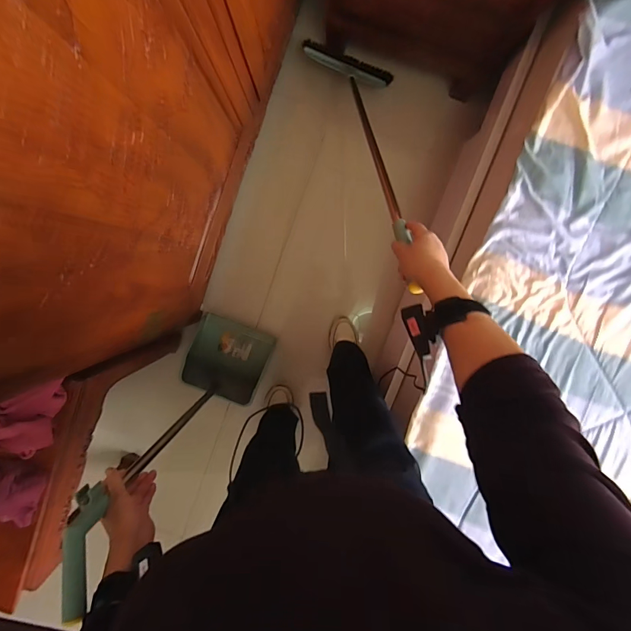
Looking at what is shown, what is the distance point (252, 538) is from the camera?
0.474 m

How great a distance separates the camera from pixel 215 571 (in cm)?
44.4

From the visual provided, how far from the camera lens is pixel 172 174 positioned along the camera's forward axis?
711mm

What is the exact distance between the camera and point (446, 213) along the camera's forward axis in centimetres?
111.2

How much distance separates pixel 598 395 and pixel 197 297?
1059mm

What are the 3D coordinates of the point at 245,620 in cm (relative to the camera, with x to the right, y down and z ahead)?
(-8.2, 35.6, 43.0)

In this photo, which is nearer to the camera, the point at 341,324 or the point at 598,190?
the point at 598,190

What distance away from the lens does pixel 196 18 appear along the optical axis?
0.598 meters

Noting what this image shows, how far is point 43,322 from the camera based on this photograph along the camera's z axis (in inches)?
19.37

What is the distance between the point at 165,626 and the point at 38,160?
53.2 centimetres

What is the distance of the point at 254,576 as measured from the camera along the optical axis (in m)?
0.454

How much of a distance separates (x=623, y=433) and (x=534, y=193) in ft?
1.827

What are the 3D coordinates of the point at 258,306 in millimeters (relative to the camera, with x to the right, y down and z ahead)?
(-198, -33, 1276)

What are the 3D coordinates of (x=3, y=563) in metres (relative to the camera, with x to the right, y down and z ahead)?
(-0.674, 0.535, 0.774)

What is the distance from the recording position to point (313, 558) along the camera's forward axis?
18.79 inches

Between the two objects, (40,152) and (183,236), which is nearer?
(40,152)

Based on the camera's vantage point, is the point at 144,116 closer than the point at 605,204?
Yes

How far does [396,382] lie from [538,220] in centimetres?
49.1

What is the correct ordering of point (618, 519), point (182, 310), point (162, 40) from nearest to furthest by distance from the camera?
point (618, 519) < point (162, 40) < point (182, 310)

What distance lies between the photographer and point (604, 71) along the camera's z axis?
2.413 feet

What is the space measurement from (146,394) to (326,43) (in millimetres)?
1419

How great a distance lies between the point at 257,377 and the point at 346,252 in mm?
867

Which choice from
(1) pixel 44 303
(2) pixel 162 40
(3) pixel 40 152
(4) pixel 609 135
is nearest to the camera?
(3) pixel 40 152
